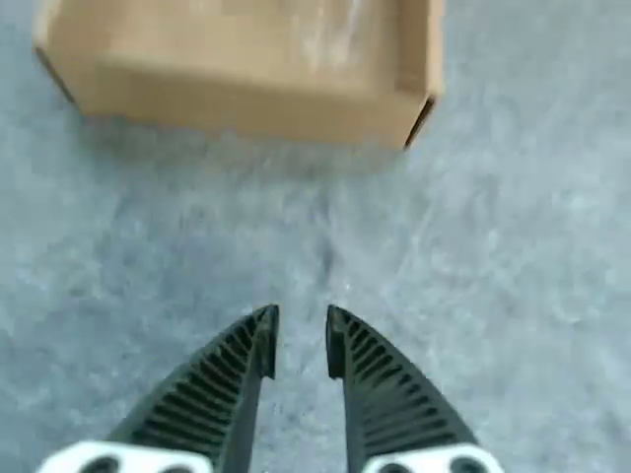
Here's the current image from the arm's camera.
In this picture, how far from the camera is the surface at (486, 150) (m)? 0.212
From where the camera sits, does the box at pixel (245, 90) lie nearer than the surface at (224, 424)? Nope.
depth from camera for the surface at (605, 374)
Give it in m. 0.176
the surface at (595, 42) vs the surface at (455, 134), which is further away surface at (595, 42)
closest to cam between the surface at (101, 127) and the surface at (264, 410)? surface at (264, 410)
